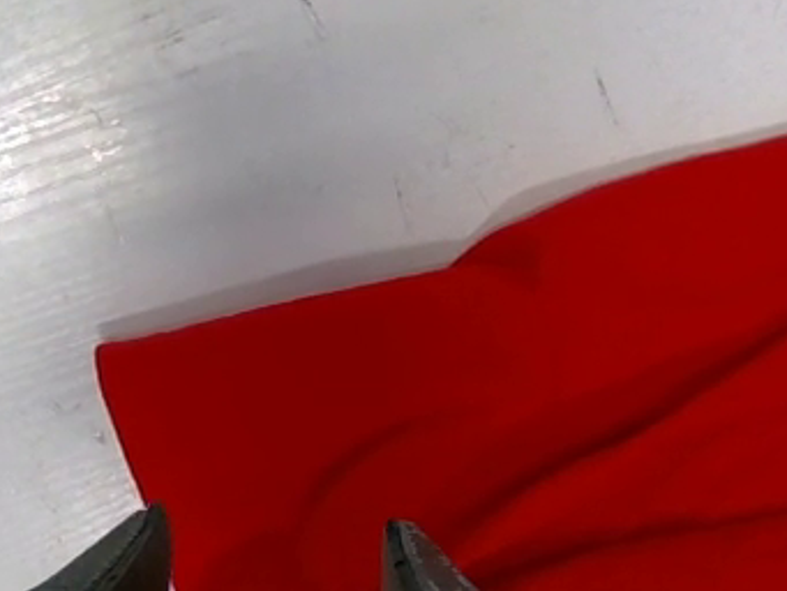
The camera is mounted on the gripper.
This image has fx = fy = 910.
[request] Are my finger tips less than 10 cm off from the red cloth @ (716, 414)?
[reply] No
